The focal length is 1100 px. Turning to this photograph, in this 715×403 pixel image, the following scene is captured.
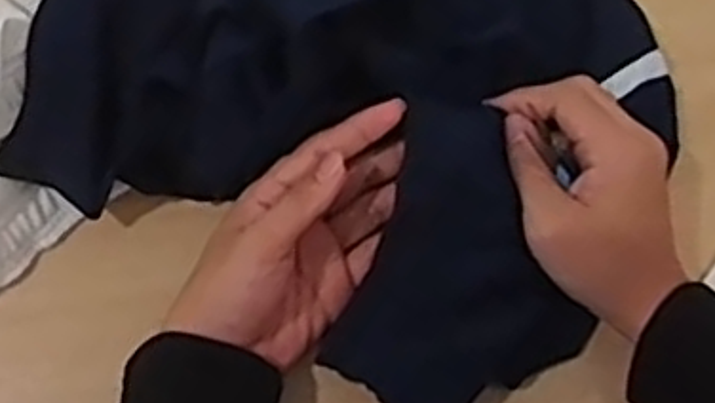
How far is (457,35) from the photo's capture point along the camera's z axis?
651 millimetres

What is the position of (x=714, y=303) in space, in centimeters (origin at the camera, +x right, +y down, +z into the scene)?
(19.7, 5.5, 62.8)

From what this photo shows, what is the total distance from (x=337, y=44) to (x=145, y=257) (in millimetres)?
174

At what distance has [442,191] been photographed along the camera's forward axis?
0.616 metres

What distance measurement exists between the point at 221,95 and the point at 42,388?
20.7 centimetres

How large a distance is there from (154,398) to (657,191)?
29.2 cm

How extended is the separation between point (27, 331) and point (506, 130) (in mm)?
304

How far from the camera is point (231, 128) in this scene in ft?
1.993

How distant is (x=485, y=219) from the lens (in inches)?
24.38

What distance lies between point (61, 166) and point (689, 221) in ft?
1.237

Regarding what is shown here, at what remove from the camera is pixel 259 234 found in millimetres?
592

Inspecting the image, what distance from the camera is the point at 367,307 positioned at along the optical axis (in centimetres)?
61.9

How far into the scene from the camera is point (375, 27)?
25.08 inches

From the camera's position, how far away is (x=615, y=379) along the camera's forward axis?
666 millimetres

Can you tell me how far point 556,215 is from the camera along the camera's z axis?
609 mm

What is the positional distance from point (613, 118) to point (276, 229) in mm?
197

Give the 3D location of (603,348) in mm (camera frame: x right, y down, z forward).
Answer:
(144, 86, 665)

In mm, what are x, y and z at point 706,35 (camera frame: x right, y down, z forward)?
(223, -107, 711)
